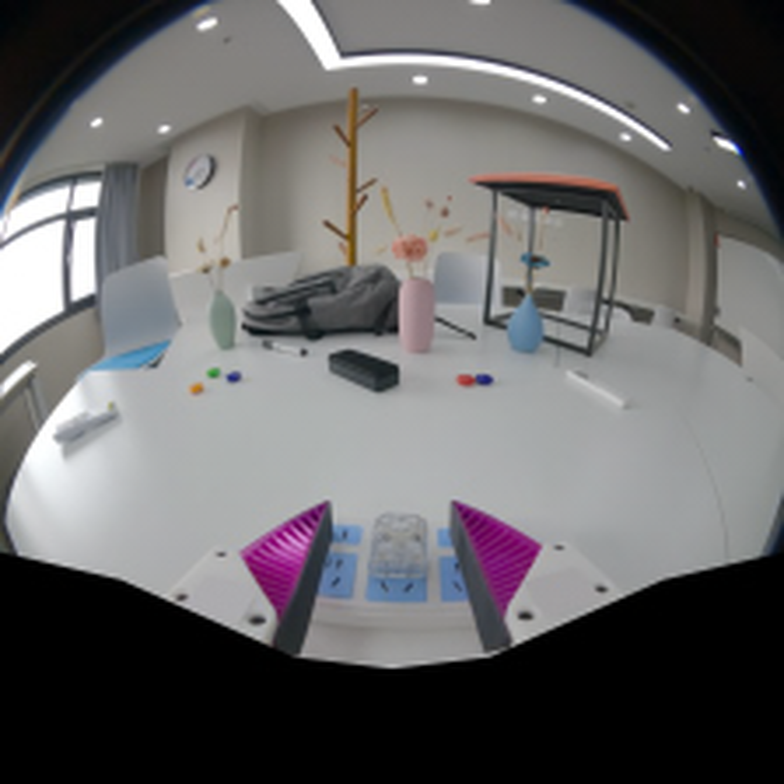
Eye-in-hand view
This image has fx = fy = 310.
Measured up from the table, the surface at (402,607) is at 3.1 cm.
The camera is 21.2 cm above the table.
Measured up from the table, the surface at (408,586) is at 3.2 cm.
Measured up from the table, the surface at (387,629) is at 0.0 cm.
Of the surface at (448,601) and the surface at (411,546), the surface at (448,601) is lower.
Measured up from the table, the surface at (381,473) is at 0.0 cm.
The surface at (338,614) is 2.4 cm above the table.
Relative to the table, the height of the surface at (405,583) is 3.2 cm.
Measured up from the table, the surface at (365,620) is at 1.9 cm.
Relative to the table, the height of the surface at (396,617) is 2.6 cm.
